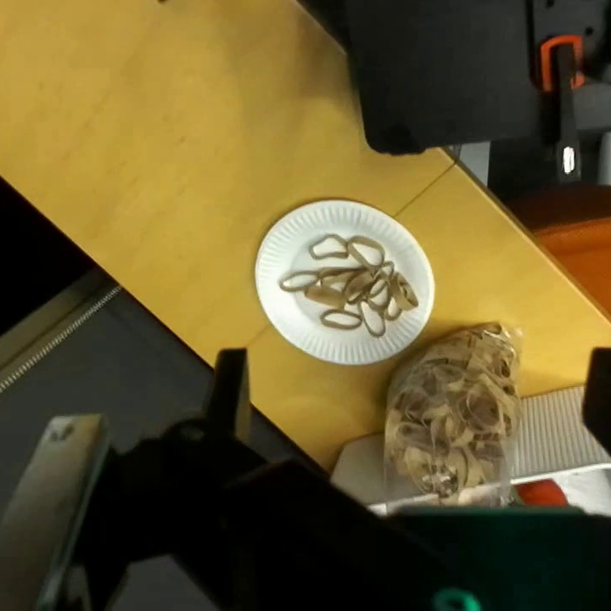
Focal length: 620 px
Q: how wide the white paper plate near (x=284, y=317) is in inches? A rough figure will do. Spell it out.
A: nine inches
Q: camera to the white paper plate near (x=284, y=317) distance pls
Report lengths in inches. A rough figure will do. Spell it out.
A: thirty-three inches
